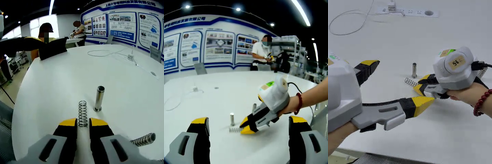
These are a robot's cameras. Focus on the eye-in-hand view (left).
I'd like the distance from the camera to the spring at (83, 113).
Approximately 0.130 m
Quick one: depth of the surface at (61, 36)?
Approximately 3.711 m
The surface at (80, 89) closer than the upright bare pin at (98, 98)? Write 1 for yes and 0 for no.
0
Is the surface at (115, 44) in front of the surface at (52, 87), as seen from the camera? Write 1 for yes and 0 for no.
0
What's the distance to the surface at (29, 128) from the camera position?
Approximately 0.099 m
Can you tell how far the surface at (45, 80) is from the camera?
Approximately 0.234 m
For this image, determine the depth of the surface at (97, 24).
Approximately 2.490 m
